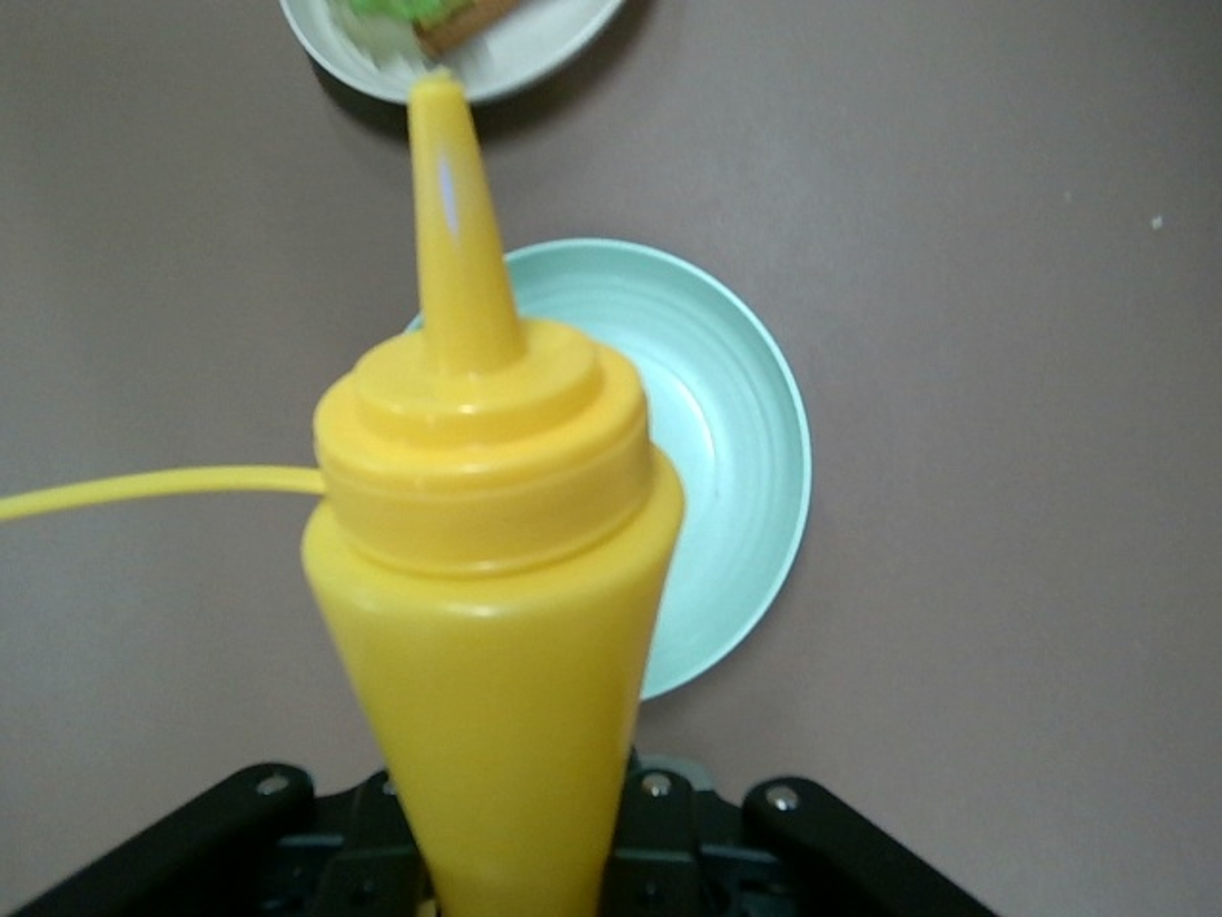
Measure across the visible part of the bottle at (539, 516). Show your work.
True span ≈ 4.0 cm
Opposite edges: (318, 470), (675, 545)
Span in pixels = √((675 − 318)² + (545 − 470)²) = 365 px
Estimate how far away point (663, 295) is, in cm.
32.5
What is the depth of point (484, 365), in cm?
7.6
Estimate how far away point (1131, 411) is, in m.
0.298
